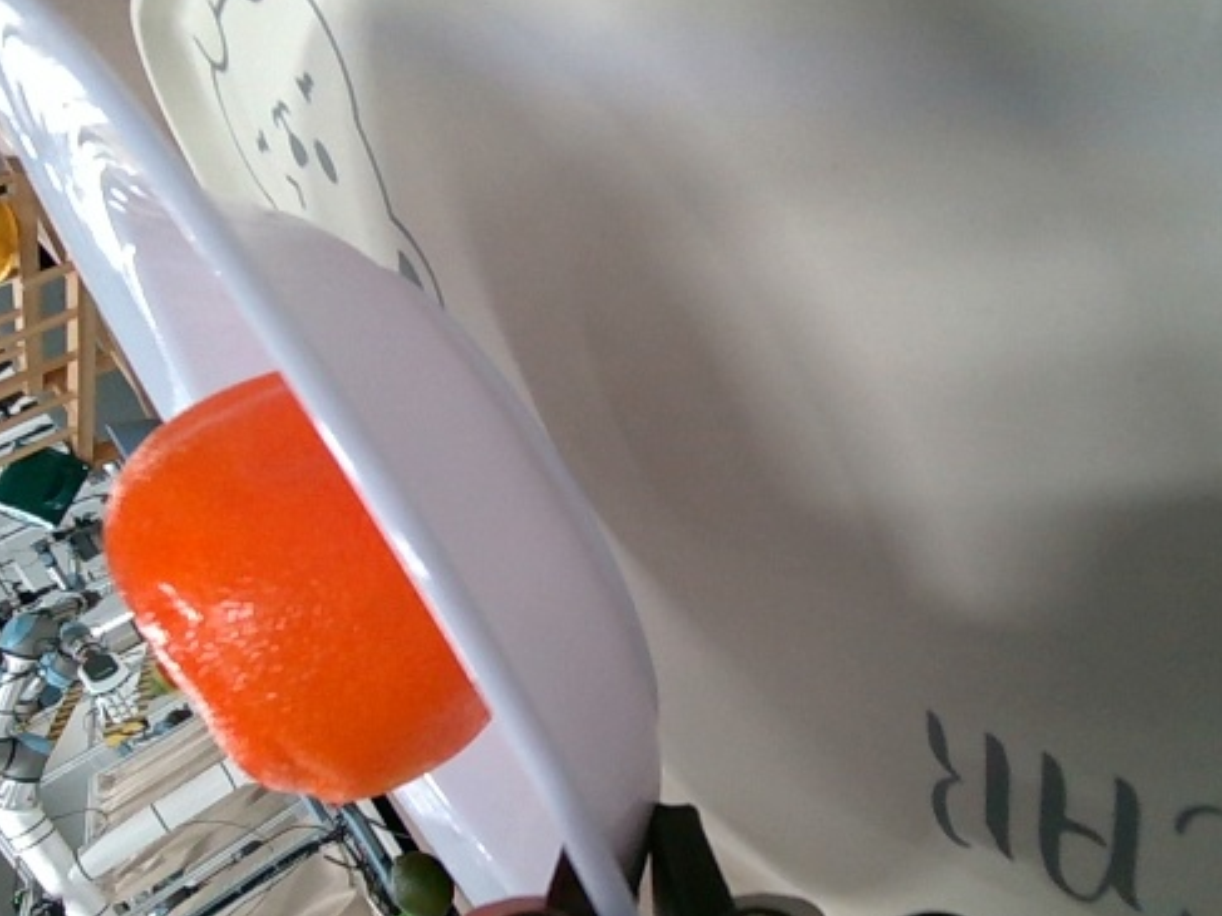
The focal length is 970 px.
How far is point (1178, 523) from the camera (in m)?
0.101
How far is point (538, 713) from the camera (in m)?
0.111
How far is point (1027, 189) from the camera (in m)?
0.095
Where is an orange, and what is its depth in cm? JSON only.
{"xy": [262, 580], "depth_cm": 14.2}
